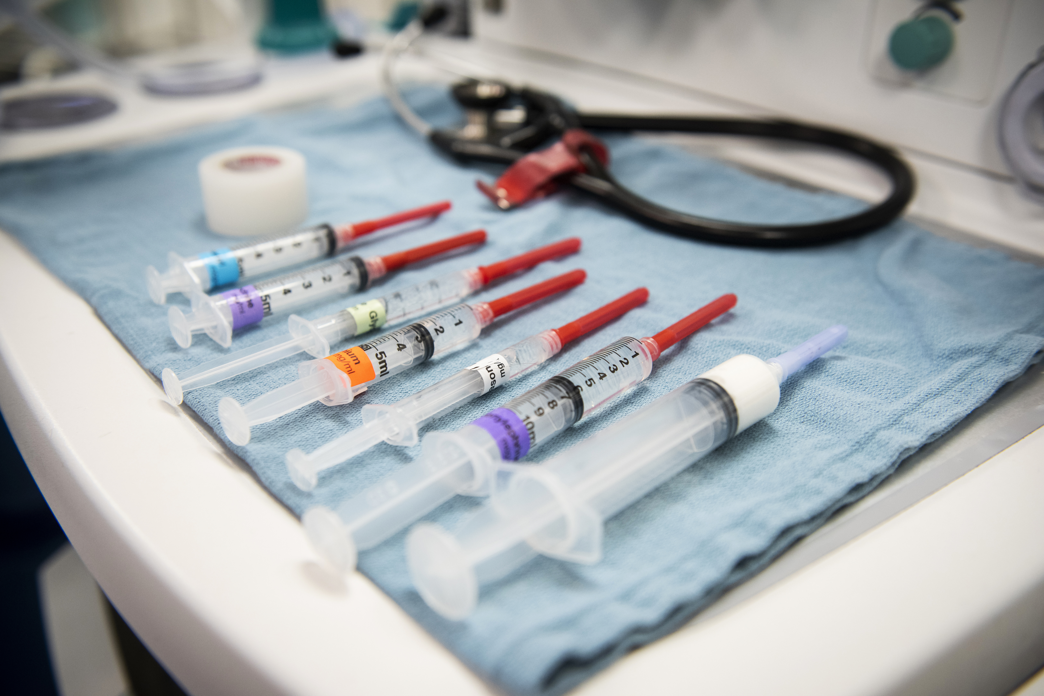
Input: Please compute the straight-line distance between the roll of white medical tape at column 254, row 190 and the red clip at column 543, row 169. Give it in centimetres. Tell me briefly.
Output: Best guess: 12.4 cm.
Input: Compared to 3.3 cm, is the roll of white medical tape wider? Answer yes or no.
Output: yes
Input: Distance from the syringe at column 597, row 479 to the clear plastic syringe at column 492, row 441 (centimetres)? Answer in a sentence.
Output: I get 3.3 cm.
